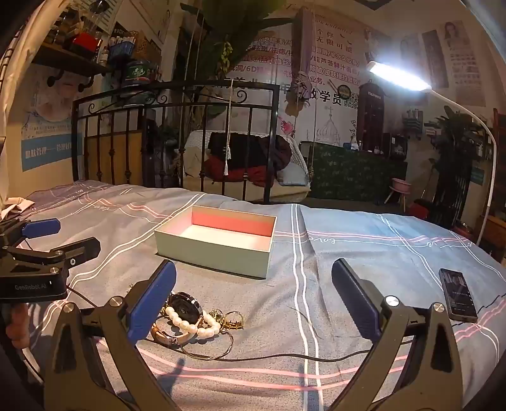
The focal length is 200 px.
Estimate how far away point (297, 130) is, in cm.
263.8
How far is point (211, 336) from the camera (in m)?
0.159
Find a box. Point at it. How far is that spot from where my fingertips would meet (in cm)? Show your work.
Where the fingertips would meet: at (253, 258), depth ~ 12.9 cm
Box: at (215, 253), depth ~ 29.0 cm
Forward = object depth - fingertip depth = 29.0 - 12.9 = 16.1 cm
Right of the fingertips ~ -5.8 cm
Down from the fingertips ~ 3.9 cm
Total distance = sqrt(forward**2 + right**2 + down**2) = sqrt(16.1**2 + (-5.8)**2 + 3.9**2) = 17.6 cm
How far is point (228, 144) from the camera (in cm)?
94.6
